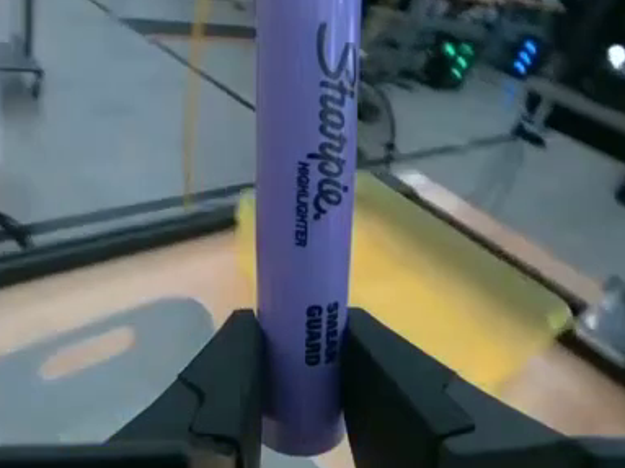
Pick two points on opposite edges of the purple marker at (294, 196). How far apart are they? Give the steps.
Real size ~ 1.6 cm
Endpoints: (255, 196), (353, 197)
Size in pixels = sqrt((353 - 255)**2 + (197 - 196)**2) = 98 px
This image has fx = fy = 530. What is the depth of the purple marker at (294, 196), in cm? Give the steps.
Depth = focal length * real size / size in pixels = 530 * 1.6 / 98 = 8.7 cm
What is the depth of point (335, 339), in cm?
9.2
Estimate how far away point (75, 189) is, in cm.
209.1
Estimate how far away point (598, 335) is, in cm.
50.6
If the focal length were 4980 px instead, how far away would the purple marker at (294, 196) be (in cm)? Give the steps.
Depth = focal length * real size / size in pixels = 4980 * 1.6 / 98 = 81.3 cm
